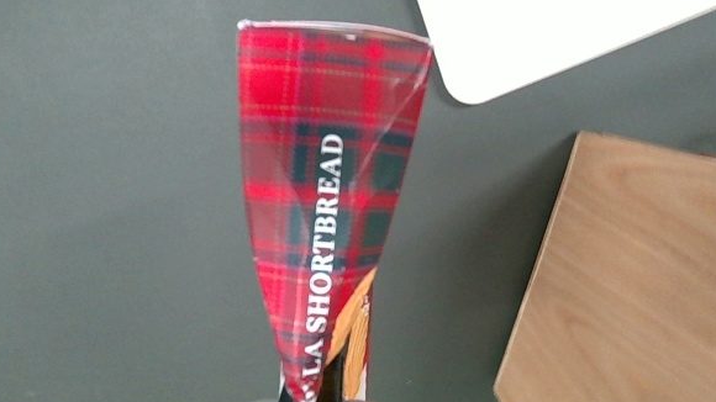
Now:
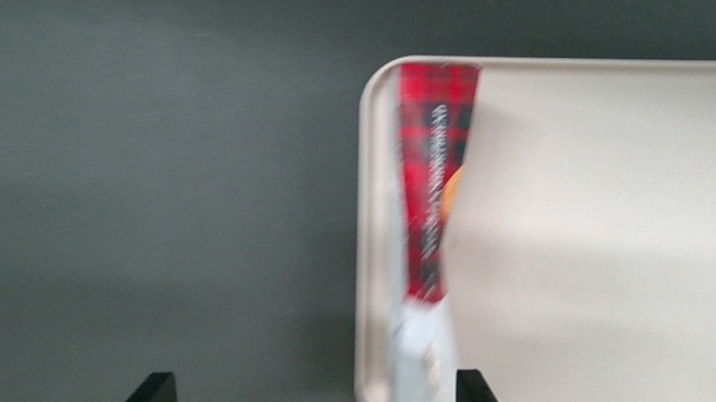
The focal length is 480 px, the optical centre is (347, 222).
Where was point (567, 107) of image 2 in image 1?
out of view
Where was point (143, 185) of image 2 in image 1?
[253, 5]
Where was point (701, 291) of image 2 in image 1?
out of view
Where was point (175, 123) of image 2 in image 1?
out of view
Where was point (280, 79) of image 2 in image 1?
out of view
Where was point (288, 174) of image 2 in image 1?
out of view
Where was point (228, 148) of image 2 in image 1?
out of view
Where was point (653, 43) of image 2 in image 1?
out of view
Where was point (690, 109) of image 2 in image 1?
out of view
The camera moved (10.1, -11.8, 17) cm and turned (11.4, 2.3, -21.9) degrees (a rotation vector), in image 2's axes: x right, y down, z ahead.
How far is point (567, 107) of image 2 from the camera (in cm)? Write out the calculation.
Same point in image 1: out of view, so can't triangulate
Estimated depth ≈ 33.4 cm
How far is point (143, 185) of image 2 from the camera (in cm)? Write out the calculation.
Same point in image 1: (253, 5)
Lens distortion: small
With the camera's turn undone = (253, 5) rotated by (-11.4, -2.3, 21.9) degrees = (306, 88)
Parallax in x = 306 - 143 = 163 px
Pixels from centre = 306 - 347 = -41 px
Depth = (focal length × move right - pixels from centre × move ahead) / parallax = (480 × 10.1 - (-41) × 17) / 163 = (4848 - (-697)) / 163 = 5545 / 163 = 34.0 cm
